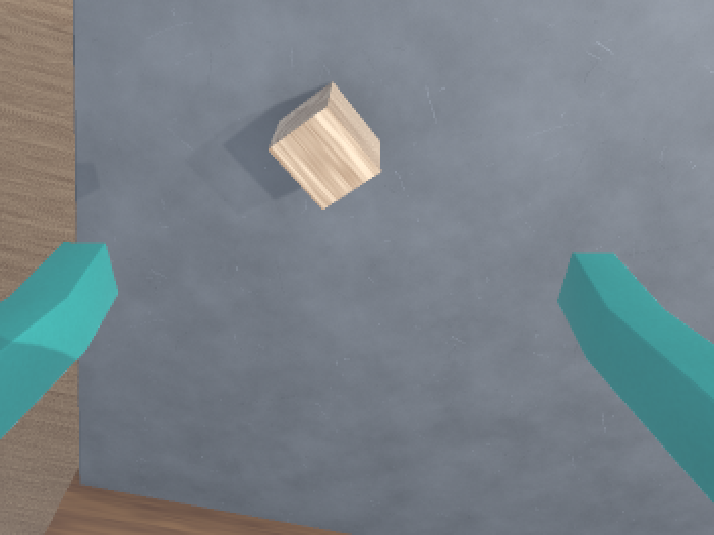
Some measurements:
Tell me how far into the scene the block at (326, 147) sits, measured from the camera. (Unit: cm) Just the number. 31.9
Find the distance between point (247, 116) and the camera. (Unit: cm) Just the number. 35.7
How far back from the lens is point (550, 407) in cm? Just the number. 53.7
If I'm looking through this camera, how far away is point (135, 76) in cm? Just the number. 34.0
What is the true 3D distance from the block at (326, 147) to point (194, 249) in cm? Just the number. 17.1
